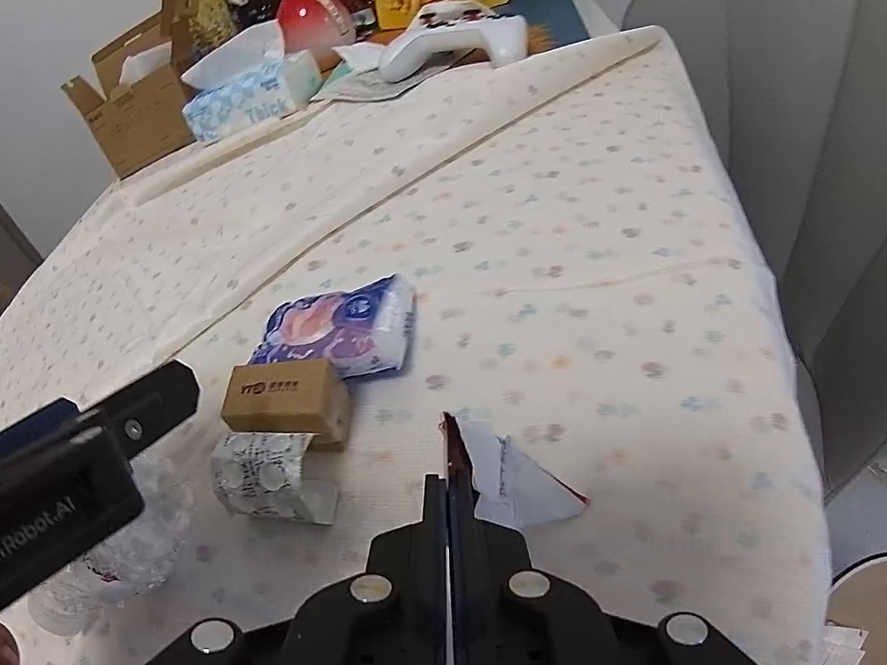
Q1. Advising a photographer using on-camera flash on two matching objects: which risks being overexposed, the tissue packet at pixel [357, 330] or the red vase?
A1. The tissue packet.

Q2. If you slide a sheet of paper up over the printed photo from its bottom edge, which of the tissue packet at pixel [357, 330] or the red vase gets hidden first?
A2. The tissue packet.

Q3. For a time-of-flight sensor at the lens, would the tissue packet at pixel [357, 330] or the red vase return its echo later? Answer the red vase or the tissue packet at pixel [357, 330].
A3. The red vase.

